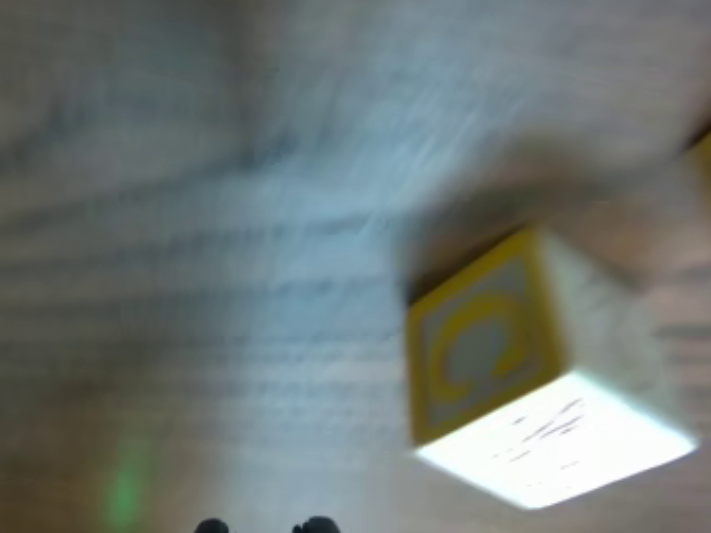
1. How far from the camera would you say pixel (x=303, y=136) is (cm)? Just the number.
10.2
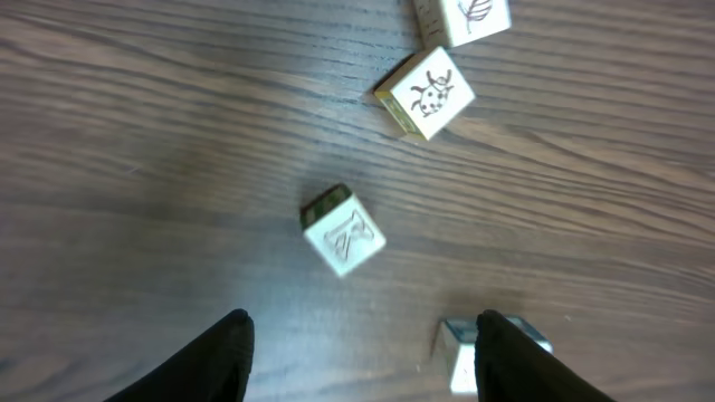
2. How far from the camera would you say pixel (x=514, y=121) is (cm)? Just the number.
20.8
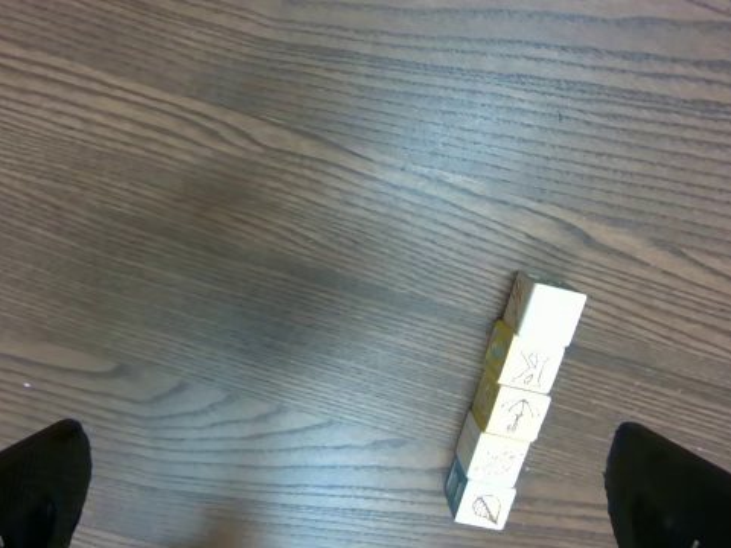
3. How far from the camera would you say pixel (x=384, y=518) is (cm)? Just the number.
32.7
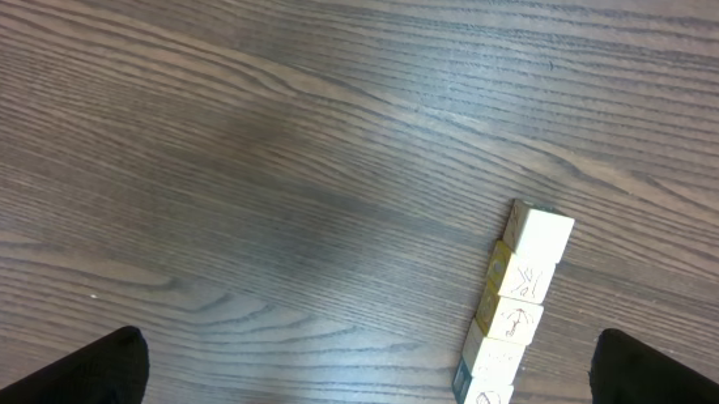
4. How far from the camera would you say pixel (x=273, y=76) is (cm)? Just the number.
27.0
